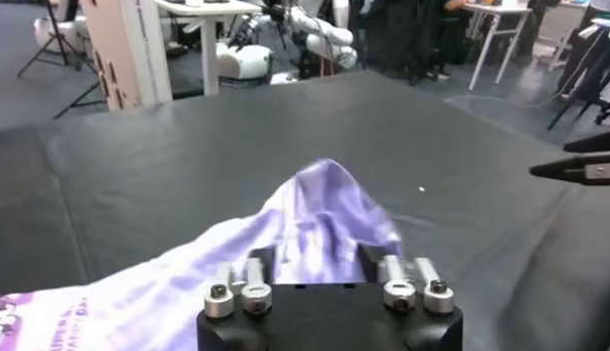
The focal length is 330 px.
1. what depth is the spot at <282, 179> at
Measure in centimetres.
60.5 cm
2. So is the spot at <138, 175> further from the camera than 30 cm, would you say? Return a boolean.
true
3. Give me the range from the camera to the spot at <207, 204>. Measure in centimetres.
49.9 cm
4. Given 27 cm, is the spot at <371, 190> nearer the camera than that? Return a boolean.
false
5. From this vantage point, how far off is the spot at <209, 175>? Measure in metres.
0.574 m
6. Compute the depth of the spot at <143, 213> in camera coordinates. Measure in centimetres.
45.3 cm
